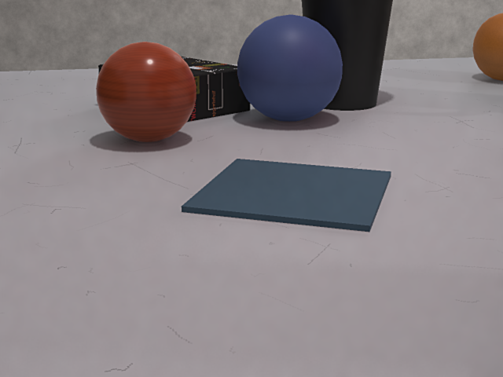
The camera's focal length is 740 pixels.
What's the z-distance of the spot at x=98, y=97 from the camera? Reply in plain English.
The distance between the lens and the spot at x=98, y=97 is 41.2 cm.

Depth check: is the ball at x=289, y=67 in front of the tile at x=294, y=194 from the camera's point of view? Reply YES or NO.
NO

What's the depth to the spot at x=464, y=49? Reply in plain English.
The spot at x=464, y=49 has a depth from the camera of 322.1 cm.

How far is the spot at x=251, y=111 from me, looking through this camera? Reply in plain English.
The distance from the camera to the spot at x=251, y=111 is 51.6 cm.

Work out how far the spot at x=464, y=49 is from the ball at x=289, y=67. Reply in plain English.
From the spot at x=464, y=49 to the ball at x=289, y=67 it is 296.7 cm.

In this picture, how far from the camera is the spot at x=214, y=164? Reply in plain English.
The camera's distance to the spot at x=214, y=164 comes out to 38.6 cm.

